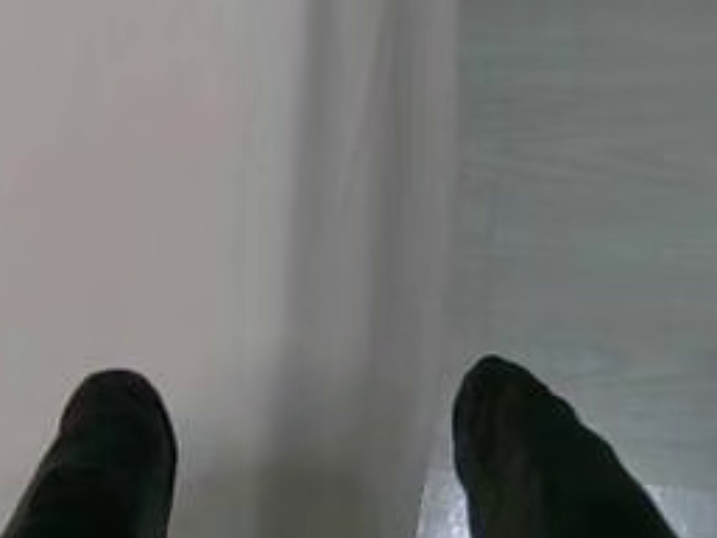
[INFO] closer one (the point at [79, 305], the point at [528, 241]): point at [79, 305]
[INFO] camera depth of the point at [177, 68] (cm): 26.7
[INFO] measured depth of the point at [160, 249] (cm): 25.4
